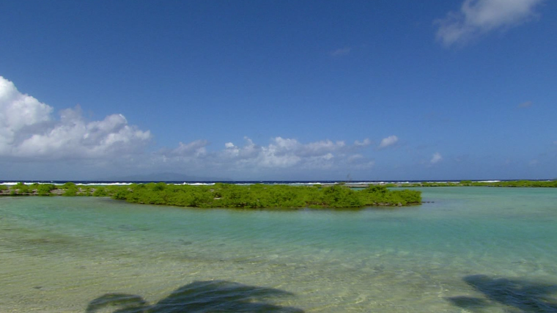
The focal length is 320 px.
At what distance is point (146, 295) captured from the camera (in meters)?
7.06

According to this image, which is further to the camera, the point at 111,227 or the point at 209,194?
the point at 209,194

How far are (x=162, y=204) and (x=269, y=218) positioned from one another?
14.6 meters

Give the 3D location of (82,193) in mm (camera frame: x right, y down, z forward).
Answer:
(-27866, 5407, 43530)

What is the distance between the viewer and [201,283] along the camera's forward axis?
26.4 ft

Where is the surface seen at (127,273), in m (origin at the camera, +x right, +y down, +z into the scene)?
(-4.26, 3.30, 8.72)

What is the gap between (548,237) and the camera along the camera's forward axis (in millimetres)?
15200

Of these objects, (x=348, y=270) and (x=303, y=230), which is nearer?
(x=348, y=270)

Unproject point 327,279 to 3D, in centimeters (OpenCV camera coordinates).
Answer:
(128, 330, 862)

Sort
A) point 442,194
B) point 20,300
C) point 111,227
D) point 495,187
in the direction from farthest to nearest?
point 495,187 → point 442,194 → point 111,227 → point 20,300

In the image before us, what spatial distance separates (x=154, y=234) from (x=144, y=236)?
51cm

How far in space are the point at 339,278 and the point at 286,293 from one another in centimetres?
188

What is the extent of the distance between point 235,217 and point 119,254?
10.7m

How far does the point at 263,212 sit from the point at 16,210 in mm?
19332

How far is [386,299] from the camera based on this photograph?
24.0 feet

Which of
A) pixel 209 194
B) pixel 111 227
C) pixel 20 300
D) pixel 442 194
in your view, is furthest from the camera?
pixel 442 194

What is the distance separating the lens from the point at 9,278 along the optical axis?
7885 millimetres

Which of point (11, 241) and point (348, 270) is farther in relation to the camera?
point (11, 241)

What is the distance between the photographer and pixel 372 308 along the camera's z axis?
675 centimetres

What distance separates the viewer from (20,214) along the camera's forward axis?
2159 cm

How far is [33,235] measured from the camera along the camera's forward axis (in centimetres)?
1405

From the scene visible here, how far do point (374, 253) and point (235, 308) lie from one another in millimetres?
6637

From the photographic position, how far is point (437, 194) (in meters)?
48.9
